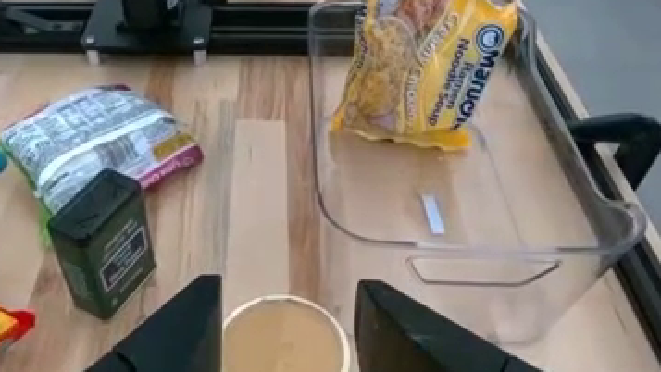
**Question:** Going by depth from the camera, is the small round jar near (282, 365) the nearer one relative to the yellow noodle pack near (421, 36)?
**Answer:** yes

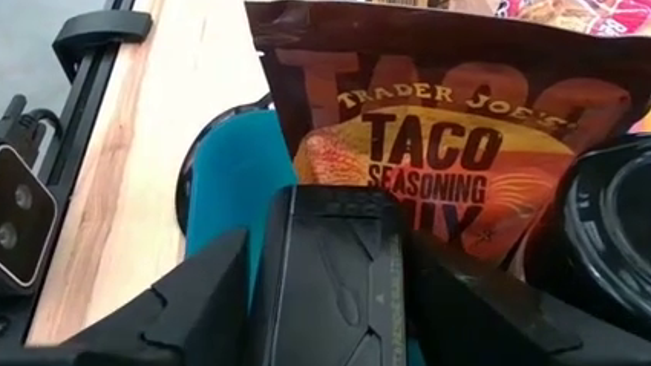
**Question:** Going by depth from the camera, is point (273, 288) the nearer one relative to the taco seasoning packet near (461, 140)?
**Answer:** yes

